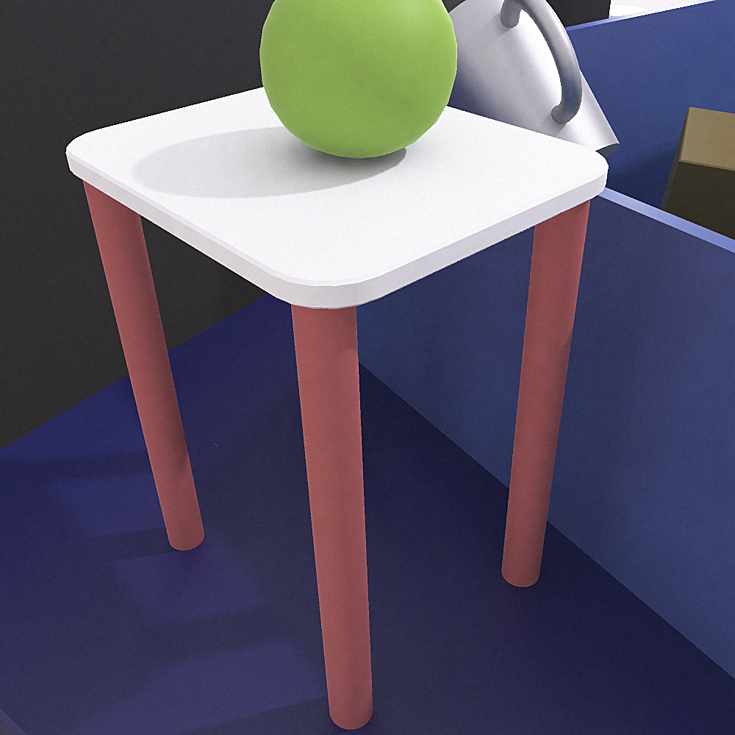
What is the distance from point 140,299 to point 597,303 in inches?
6.98

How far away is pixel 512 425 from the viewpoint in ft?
1.295

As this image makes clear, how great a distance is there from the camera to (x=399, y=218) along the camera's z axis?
0.225 meters

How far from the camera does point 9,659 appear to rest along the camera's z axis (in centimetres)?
34.0

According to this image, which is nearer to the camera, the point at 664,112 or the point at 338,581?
the point at 338,581

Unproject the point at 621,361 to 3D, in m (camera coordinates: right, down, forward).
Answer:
(0.099, -0.002, 0.317)

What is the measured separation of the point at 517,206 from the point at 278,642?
0.214 meters

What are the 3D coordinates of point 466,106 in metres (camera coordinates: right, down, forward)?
(0.053, -0.140, 0.435)

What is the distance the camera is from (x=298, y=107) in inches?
9.41

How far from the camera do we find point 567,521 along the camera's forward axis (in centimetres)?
38.3

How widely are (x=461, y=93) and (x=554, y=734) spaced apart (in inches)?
12.32

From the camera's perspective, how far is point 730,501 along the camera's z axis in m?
0.294

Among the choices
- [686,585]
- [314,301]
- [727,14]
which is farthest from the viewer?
[727,14]

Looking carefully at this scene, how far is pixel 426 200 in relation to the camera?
0.770ft

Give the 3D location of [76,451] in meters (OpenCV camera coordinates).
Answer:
(-0.161, 0.047, 0.451)

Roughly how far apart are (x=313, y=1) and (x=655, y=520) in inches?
9.27

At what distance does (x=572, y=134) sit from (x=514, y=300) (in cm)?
11.2

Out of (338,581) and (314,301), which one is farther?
(338,581)

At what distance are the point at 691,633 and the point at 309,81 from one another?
26.5 centimetres

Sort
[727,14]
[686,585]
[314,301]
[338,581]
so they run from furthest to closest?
1. [727,14]
2. [686,585]
3. [338,581]
4. [314,301]

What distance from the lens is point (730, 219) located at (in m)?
0.424

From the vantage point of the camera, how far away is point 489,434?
41.4 centimetres
